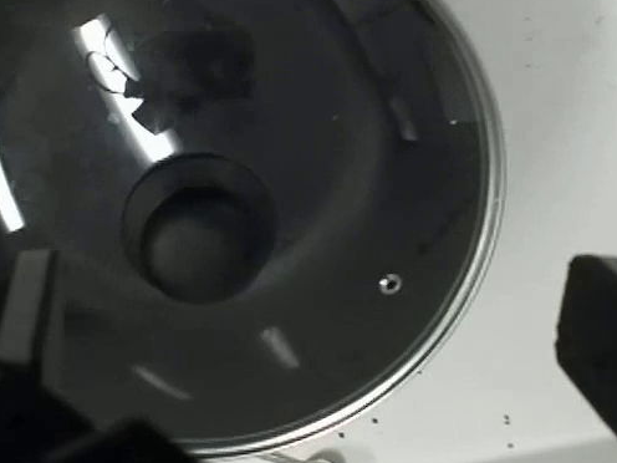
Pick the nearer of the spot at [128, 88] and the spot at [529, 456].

the spot at [128, 88]

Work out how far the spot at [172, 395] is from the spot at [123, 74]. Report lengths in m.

Somewhere around 0.148 meters.

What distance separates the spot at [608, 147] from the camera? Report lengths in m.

I'd estimate 0.527 meters.

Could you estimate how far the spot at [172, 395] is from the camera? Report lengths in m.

Estimated at 0.418 meters.

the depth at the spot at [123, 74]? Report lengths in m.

Looks like 0.383 meters.

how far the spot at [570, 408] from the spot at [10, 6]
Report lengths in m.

Estimated: 0.411 meters.

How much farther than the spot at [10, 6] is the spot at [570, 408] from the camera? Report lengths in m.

0.230 meters farther.

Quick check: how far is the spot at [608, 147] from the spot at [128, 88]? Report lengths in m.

That's roughly 0.275 meters.

